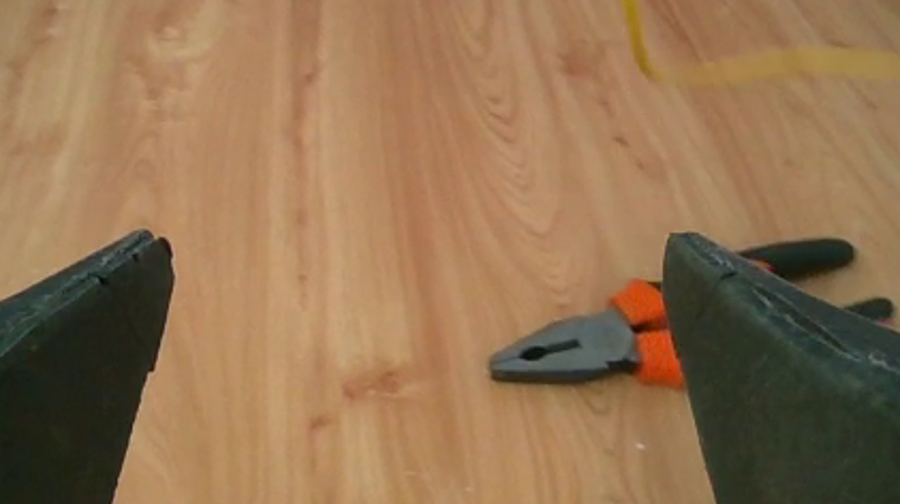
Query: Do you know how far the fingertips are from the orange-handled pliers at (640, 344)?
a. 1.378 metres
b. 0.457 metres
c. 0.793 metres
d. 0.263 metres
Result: d
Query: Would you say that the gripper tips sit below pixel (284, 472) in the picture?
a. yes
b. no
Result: b
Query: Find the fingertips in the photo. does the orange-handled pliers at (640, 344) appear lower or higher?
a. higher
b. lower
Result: b
